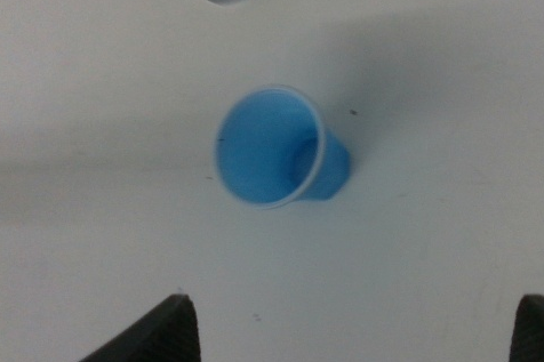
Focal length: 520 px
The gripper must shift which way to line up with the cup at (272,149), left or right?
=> left
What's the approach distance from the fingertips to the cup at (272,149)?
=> 9.4 inches
